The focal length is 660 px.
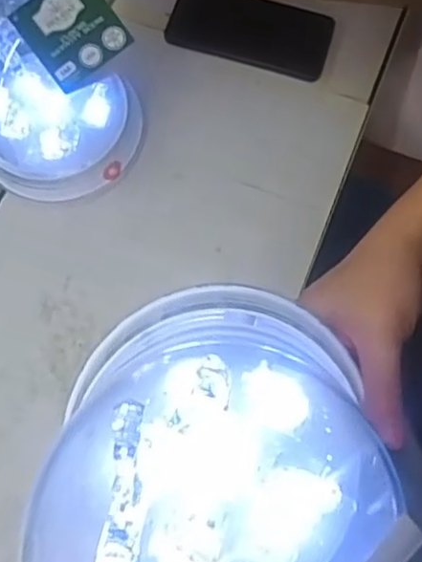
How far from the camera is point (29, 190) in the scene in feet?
2.051

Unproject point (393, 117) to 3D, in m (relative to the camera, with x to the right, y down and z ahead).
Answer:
(0.285, -0.258, 0.991)

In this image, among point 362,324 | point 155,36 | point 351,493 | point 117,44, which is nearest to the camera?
point 351,493

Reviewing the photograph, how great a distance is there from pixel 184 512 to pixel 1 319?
36.1 cm

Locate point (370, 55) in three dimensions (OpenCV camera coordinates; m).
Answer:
(0.166, -0.236, 0.655)

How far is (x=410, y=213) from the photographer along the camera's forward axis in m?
0.380

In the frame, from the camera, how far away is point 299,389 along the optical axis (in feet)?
1.090

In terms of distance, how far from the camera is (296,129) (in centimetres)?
65.2

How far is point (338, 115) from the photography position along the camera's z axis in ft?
2.144

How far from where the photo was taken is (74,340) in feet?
2.021

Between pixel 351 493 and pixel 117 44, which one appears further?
pixel 117 44

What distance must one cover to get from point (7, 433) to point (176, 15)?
424 mm

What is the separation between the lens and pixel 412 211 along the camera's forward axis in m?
0.381

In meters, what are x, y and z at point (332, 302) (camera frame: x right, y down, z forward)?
(0.067, 0.010, 0.365)

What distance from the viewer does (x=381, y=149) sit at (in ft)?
3.399

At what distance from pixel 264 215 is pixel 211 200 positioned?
0.053 metres

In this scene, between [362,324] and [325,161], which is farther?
[325,161]

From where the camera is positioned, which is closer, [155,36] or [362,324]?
[362,324]

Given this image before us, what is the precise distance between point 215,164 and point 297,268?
13.0 centimetres

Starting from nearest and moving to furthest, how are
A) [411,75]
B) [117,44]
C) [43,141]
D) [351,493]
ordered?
[351,493] → [117,44] → [43,141] → [411,75]

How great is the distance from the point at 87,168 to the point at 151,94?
4.29 inches

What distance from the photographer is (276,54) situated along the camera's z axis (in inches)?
26.06

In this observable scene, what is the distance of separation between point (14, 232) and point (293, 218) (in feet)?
0.843
